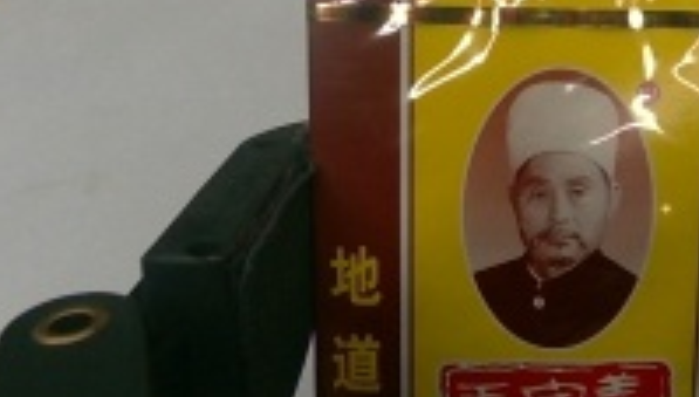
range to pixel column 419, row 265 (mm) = 88
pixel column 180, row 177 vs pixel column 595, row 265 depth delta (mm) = 173
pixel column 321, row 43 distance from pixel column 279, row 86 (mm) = 187
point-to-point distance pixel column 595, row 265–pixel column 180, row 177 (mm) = 191
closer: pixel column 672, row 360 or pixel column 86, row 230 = pixel column 672, row 360
